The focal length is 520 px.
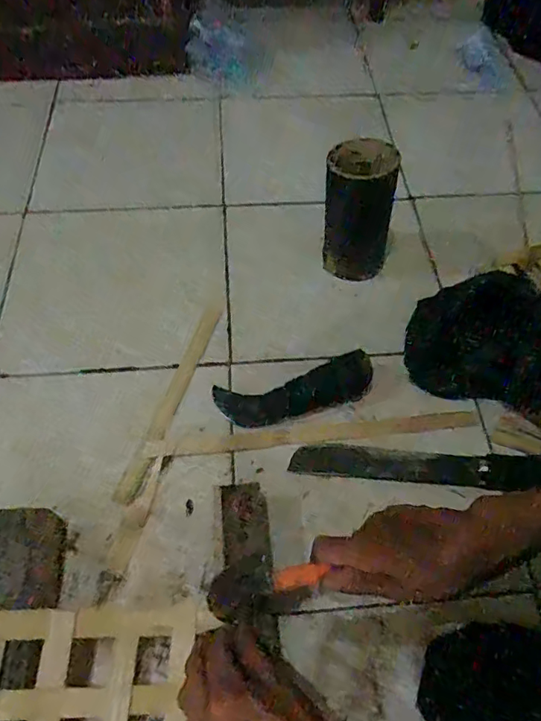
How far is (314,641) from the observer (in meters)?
0.48

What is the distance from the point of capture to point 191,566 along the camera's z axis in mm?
517

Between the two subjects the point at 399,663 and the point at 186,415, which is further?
the point at 186,415

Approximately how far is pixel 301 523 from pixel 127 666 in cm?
20.7

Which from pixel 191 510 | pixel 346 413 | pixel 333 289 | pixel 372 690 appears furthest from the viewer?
pixel 333 289

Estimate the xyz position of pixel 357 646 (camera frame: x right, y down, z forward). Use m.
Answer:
(0.082, 0.270, 0.474)

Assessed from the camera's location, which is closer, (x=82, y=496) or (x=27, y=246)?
(x=82, y=496)

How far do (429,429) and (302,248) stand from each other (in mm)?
302

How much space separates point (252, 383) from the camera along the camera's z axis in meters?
0.64

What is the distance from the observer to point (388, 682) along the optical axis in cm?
45.5

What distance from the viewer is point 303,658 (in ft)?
1.54

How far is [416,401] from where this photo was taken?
0.61 metres

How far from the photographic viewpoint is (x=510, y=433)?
586 mm

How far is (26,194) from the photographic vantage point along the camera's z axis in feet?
2.78

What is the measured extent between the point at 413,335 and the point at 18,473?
19.07 inches

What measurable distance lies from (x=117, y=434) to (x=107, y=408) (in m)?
0.04

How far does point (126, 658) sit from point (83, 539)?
0.14m

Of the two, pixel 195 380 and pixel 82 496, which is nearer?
pixel 82 496

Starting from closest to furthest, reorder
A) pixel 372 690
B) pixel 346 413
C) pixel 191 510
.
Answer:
pixel 372 690 → pixel 191 510 → pixel 346 413

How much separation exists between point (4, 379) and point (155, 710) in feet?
1.34

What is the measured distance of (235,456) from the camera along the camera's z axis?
23.03 inches

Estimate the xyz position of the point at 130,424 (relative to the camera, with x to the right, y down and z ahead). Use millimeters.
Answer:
(-163, 76, 614)

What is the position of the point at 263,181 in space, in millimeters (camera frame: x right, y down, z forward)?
(-11, -295, 895)
